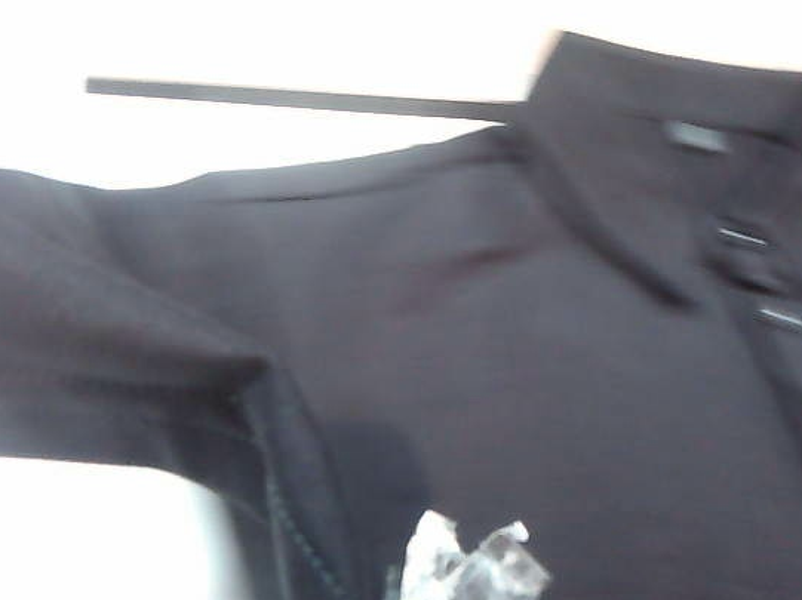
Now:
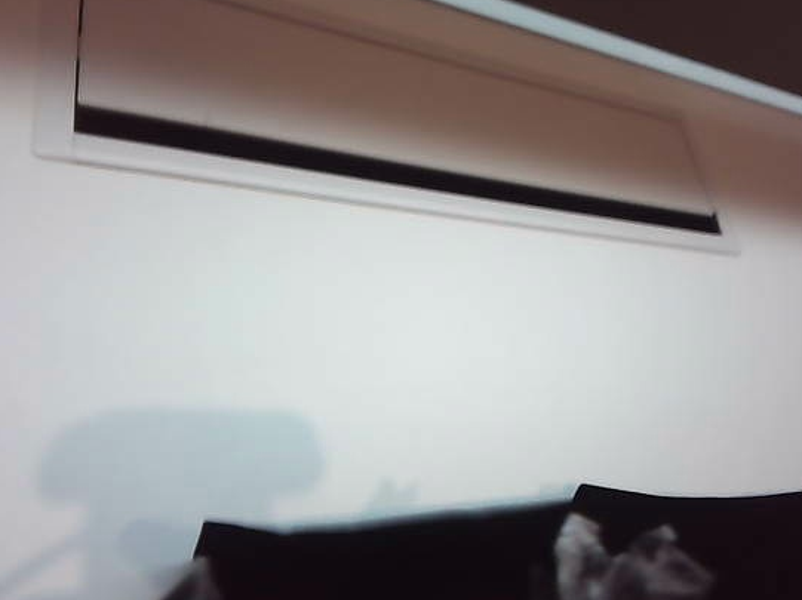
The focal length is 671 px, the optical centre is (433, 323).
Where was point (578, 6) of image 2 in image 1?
out of view
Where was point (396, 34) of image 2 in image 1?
out of view
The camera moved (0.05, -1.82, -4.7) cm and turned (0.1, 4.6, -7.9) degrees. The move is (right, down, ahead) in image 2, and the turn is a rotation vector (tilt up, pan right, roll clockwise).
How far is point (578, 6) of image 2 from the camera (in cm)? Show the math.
In image 1: out of view, so can't triangulate
Depth by eye: about 41.3 cm
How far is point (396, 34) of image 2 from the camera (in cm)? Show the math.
In image 1: out of view, so can't triangulate
Depth by eye: about 37.6 cm
